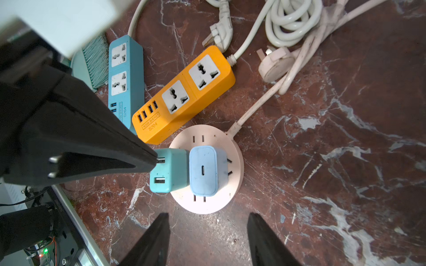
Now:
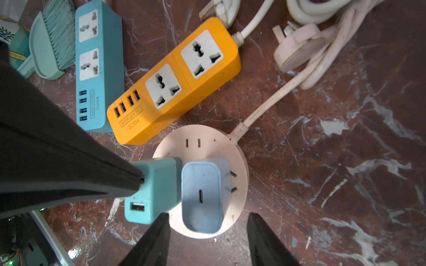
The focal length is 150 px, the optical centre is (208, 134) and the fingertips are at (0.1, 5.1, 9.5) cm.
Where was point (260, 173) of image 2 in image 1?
[252, 162]
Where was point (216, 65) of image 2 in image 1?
[215, 79]
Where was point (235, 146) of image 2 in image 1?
[231, 141]
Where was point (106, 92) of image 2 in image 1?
[132, 103]
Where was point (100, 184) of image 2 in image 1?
[130, 156]
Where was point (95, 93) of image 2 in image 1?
[122, 105]
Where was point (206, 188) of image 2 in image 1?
[206, 164]
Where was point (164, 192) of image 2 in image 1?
[178, 172]
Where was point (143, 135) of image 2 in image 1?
[159, 135]
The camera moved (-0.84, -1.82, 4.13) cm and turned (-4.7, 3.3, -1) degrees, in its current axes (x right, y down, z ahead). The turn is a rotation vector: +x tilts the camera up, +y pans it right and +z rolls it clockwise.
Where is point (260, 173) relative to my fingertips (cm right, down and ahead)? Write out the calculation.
Match in image 1: (252, 162)
Lens distortion: small
Without the rotation = (252, 162) rotated by (4.7, -3.3, 1) degrees = (242, 150)
Shift in y = 150 - 173 = -23 px
Pixels from centre = 150 - 134 = 16 px
Depth = (focal length * move down - pixels from centre * move ahead) / shift = (150 * (-1.82) - 16 * 4.13) / (-23) = (-273 - 66.08) / (-23) = -339.08 / (-23) = 14.7 cm
Right of the camera ≈ 5.1 cm
Down from the camera ≈ 3.6 cm
Offset = (right, down, depth) - fingertips = (5.1, 3.6, 14.7) - (0.1, 5.1, 9.5) = (5.0, -1.5, 5.2) cm
Between the fingers? no
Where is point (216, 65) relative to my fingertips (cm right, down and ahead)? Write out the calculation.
Match in image 1: (215, 79)
Lens distortion: small
Without the rotation = (215, 79) rotated by (4.7, -3.3, 1) degrees = (208, 65)
Shift in x = 208 - 216 = -8 px, too small to triangulate
Depth by eye ≈ 14.1 cm
Right of the camera ≈ 0.8 cm
Down from the camera ≈ -6.0 cm
Offset = (right, down, depth) - fingertips = (0.8, -6.0, 14.1) - (0.1, 5.1, 9.5) = (0.7, -11.1, 4.6) cm
Between the fingers? no
